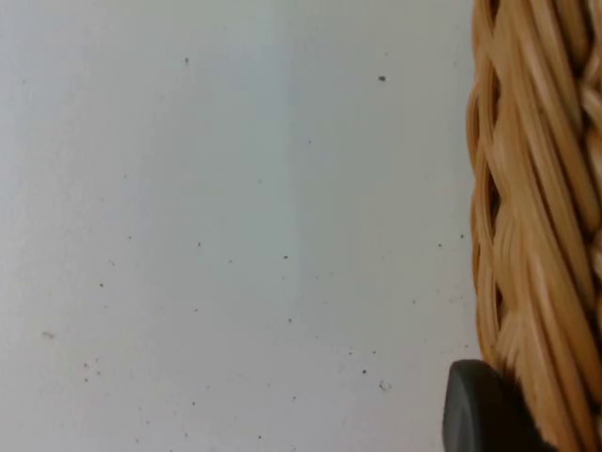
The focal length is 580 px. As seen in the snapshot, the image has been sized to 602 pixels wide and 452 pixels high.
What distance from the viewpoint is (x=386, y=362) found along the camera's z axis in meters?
0.15

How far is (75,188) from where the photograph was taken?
0.15 m

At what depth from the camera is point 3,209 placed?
0.476 feet

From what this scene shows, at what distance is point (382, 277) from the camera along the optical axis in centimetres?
15.0

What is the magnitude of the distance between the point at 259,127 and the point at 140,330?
0.06 metres

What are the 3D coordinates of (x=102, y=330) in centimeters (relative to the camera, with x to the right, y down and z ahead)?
(-5.1, 2.4, 14.6)

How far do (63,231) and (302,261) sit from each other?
0.06 meters

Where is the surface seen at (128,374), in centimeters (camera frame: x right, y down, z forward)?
(-4.4, 3.5, 14.6)

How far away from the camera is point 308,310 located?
5.85 inches

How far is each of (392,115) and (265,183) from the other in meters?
0.04

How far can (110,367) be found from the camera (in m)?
0.15

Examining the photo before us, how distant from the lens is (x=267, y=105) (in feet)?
0.49

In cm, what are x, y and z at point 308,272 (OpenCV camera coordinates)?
(0.1, 0.9, 14.9)

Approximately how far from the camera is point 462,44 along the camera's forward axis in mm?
151

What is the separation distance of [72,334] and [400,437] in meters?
0.09

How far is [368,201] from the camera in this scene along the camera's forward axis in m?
0.15

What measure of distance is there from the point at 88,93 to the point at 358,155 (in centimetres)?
7.0

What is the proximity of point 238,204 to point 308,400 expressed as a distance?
0.175 ft
